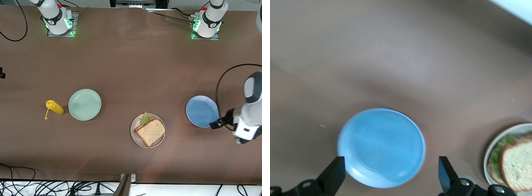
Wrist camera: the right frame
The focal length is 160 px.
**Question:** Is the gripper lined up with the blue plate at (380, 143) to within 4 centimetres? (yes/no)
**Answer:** No

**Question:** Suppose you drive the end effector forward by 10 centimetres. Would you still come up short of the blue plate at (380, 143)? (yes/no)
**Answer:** Yes

